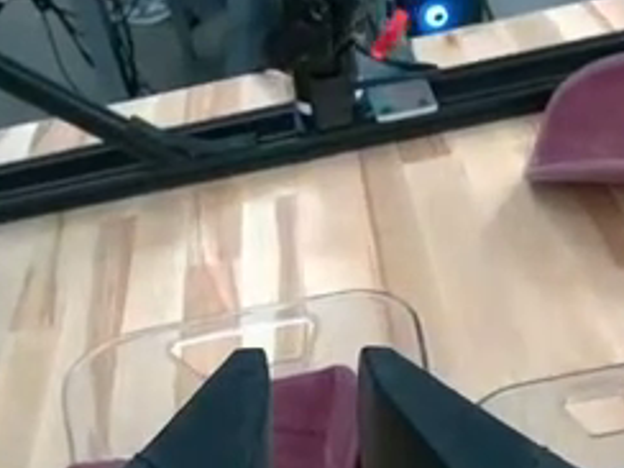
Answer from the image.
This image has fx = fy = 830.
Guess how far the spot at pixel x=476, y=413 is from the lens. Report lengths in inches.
3.3 in
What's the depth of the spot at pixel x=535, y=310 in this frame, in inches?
20.3 in
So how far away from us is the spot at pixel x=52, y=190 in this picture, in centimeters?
71.8 cm
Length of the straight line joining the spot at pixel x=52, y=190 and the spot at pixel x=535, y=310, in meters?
0.425 m
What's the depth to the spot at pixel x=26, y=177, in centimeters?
74.5 cm
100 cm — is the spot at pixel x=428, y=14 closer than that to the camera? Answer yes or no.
no
